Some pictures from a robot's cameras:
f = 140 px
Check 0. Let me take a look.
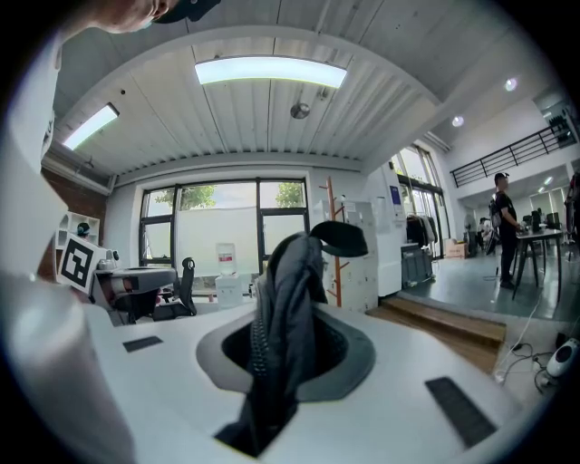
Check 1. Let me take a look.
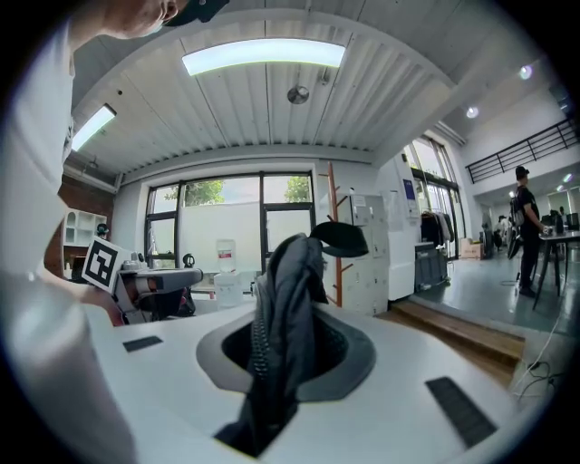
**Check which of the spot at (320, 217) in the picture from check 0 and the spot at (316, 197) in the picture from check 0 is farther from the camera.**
The spot at (316, 197) in the picture from check 0 is farther.

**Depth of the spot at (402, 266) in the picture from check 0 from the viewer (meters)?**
The spot at (402, 266) in the picture from check 0 sits about 2.04 meters away.

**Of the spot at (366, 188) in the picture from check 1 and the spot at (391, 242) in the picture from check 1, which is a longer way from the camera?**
That's the spot at (366, 188) in the picture from check 1.

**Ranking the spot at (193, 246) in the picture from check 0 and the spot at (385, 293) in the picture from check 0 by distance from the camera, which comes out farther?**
I'd go with the spot at (193, 246) in the picture from check 0.

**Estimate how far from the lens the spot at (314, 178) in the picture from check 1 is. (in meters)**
The spot at (314, 178) in the picture from check 1 sits about 2.30 meters away.

